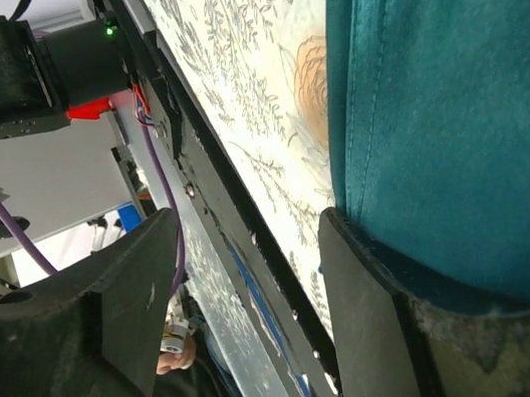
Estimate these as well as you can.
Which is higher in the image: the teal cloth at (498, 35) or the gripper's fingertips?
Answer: the teal cloth at (498, 35)
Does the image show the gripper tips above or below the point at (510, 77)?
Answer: below
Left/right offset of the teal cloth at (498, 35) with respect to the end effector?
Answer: 45 millimetres right
